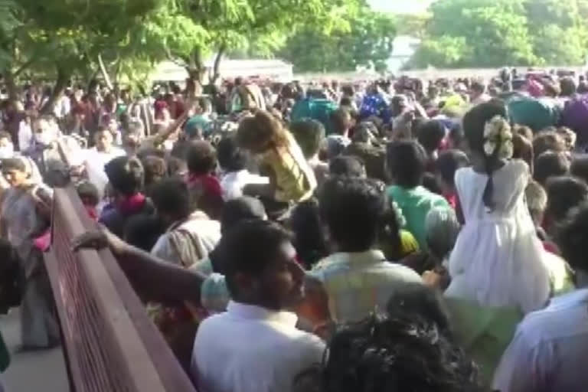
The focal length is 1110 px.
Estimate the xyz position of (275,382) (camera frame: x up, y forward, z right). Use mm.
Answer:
(-506, 3018, -51)

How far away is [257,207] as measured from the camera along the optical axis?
204 inches

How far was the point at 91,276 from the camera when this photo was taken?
399 cm

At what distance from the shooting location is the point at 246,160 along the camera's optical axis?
25.4 feet

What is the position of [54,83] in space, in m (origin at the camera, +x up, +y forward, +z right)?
(2.61, 25.66, -5.52)

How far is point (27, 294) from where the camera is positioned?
8.73 meters

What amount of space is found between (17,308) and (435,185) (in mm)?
4076

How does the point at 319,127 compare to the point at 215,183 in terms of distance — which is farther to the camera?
the point at 319,127

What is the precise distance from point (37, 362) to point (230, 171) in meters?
2.22

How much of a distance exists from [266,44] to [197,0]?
6111mm

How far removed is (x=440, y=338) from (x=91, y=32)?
17498 millimetres

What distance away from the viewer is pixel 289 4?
78.1ft

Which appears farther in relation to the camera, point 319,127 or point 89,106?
point 89,106

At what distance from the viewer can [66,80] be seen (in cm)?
2142

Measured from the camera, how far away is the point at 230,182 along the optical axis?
730cm

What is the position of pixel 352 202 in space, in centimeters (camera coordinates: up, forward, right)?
(-2, 394, 21)

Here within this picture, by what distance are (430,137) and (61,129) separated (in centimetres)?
1518

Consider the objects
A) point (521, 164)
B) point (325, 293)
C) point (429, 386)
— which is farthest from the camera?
point (521, 164)

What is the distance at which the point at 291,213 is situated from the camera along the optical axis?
5.63 metres

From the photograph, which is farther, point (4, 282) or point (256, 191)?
point (256, 191)

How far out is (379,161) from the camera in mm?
7141

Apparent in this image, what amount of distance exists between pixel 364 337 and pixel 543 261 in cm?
254

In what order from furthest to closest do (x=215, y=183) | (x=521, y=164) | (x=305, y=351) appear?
(x=215, y=183) > (x=521, y=164) > (x=305, y=351)
